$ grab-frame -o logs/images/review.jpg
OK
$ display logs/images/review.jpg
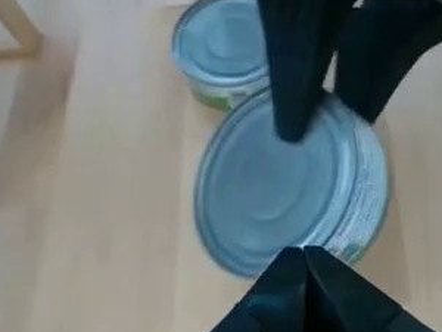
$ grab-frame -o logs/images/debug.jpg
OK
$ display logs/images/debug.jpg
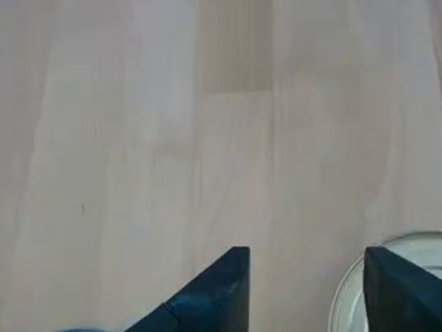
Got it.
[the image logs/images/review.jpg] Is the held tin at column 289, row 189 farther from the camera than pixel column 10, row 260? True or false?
false
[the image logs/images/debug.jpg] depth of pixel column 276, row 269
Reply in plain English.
In camera coordinates, pixel column 276, row 269 has a depth of 9.3 in.
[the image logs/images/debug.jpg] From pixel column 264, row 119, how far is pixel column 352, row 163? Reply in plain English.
Taking depth into account, pixel column 264, row 119 and pixel column 352, row 163 are 2.1 in apart.
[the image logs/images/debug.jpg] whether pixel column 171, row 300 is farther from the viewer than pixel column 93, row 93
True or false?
false
